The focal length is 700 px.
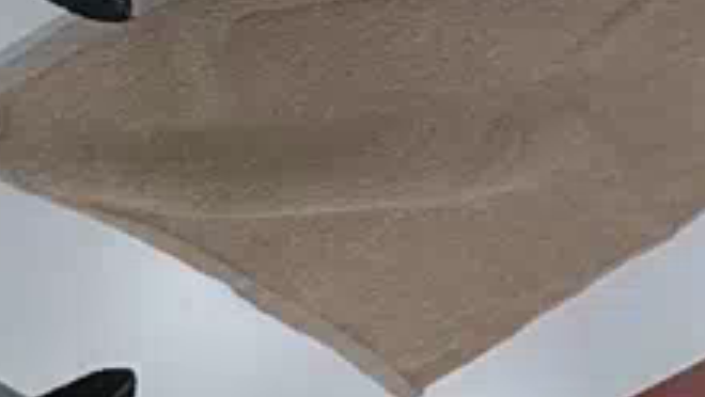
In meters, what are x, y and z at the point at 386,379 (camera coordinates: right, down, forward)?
(0.022, 0.116, 0.446)

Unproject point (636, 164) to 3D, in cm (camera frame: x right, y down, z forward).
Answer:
(15.7, -1.9, 37.3)

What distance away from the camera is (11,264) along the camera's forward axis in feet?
1.089

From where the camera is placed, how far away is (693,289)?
0.481 metres

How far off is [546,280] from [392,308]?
95 millimetres

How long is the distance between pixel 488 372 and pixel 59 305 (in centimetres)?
28.2

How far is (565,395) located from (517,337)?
0.102m

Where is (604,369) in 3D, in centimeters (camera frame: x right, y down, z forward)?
(19.3, 13.2, 52.0)

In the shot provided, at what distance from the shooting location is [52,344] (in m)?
0.369

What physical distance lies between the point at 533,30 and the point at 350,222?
132 millimetres

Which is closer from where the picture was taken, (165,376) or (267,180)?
(267,180)

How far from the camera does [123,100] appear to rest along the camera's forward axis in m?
0.297

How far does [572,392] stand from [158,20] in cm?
41.6

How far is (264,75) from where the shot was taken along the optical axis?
0.301 meters

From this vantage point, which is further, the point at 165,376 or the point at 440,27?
the point at 165,376

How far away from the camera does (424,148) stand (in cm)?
32.7

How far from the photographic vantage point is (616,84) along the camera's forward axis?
0.339m

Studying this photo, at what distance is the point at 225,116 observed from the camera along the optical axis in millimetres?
310

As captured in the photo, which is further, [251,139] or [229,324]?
[229,324]

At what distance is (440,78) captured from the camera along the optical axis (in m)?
0.312

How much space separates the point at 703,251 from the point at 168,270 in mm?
344
